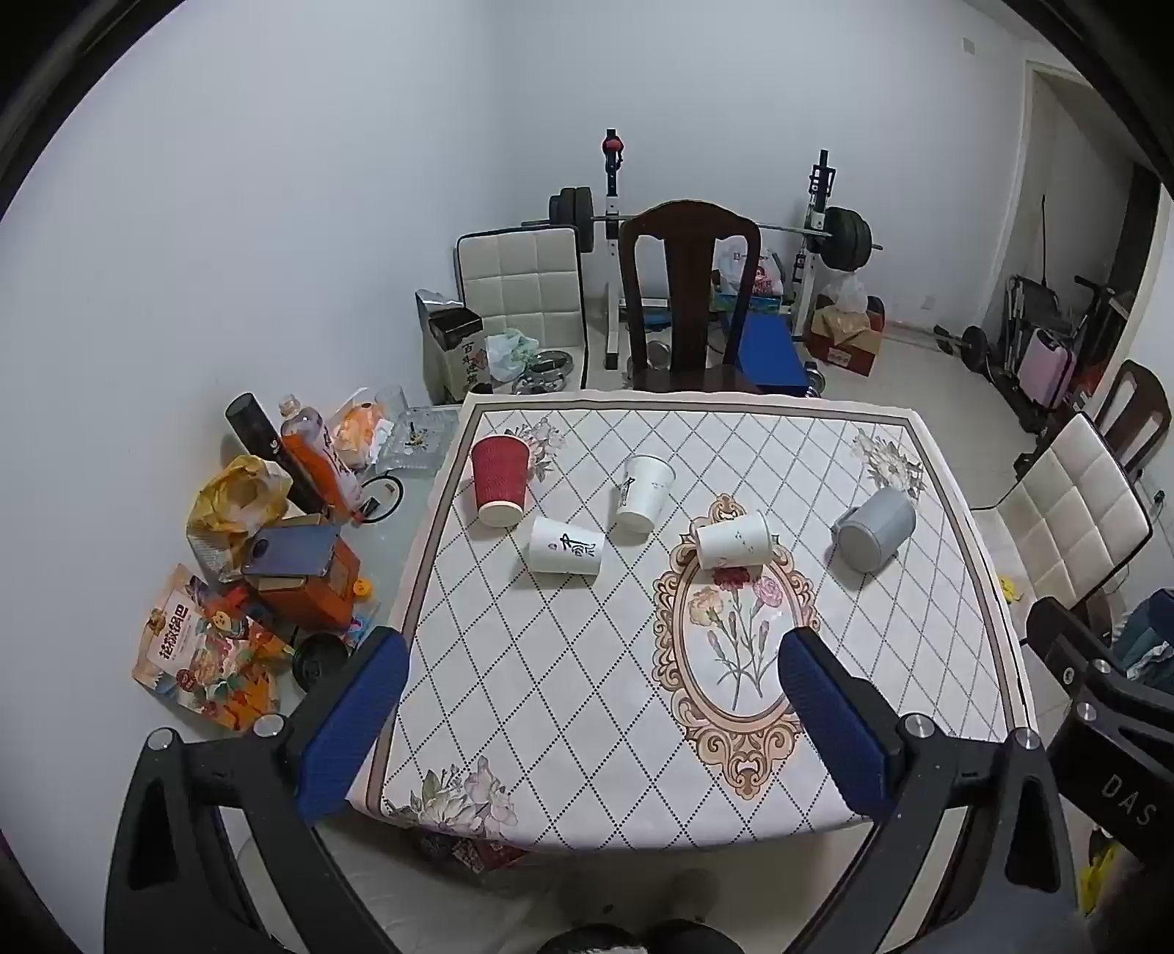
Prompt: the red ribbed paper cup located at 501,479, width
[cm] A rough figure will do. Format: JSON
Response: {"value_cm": 8}

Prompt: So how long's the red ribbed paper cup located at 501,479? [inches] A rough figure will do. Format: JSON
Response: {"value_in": 5}

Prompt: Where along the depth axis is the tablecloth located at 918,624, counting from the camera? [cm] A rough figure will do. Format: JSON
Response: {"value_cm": 47}

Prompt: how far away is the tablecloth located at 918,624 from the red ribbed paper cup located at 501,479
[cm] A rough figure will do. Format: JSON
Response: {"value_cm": 61}

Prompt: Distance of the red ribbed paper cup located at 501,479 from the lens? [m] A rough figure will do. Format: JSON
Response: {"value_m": 0.60}

